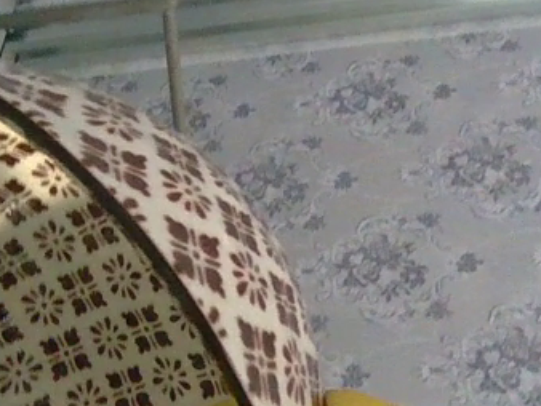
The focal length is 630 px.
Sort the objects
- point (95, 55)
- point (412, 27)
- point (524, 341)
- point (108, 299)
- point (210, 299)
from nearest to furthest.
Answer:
point (210, 299) → point (108, 299) → point (524, 341) → point (412, 27) → point (95, 55)

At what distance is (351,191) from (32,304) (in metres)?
0.262

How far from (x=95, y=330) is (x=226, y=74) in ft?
1.073

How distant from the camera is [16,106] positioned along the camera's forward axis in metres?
0.062

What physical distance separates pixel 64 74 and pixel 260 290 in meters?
0.423

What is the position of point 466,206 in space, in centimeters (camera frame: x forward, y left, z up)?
(35.1, -11.1, -0.2)

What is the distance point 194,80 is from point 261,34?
0.184ft

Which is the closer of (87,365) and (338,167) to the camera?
(87,365)

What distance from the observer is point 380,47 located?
41.4 cm

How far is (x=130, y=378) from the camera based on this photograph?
0.121m

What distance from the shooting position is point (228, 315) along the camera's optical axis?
2.58 inches

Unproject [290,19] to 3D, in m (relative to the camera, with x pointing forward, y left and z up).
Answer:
(0.419, -0.014, 0.124)

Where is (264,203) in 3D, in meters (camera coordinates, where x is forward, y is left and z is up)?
(0.376, 0.003, 0.000)

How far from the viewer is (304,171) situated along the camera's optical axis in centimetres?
38.1

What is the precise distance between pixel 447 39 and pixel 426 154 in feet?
0.296

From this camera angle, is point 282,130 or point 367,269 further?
point 282,130

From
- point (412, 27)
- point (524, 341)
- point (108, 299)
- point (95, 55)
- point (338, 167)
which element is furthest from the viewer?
point (95, 55)

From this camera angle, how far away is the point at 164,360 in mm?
118

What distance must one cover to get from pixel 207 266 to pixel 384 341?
0.274m

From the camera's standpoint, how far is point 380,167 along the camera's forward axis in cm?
37.3

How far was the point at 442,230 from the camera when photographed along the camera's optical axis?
347mm

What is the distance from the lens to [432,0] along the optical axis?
1.323 feet

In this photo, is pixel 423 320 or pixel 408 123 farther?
pixel 408 123
